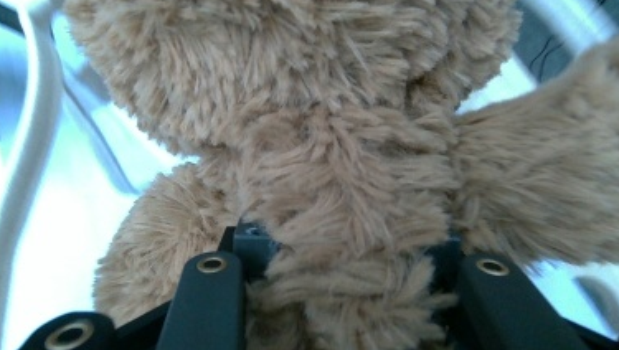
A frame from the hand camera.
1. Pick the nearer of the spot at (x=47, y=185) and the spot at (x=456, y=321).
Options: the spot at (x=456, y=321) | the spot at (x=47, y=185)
the spot at (x=456, y=321)
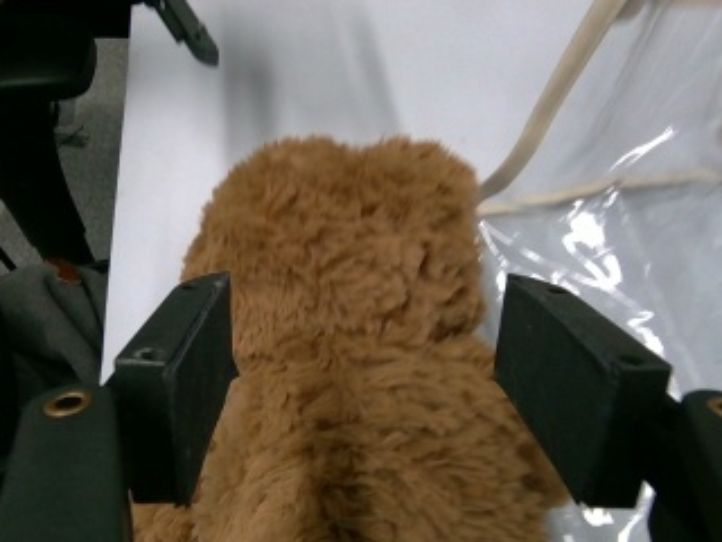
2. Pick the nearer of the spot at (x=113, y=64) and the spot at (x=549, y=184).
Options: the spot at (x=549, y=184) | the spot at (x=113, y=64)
the spot at (x=549, y=184)
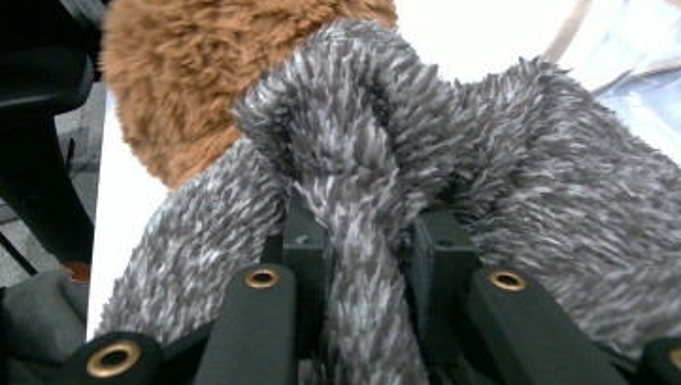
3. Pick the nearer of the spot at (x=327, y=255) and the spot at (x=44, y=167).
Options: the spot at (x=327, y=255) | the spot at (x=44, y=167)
the spot at (x=327, y=255)
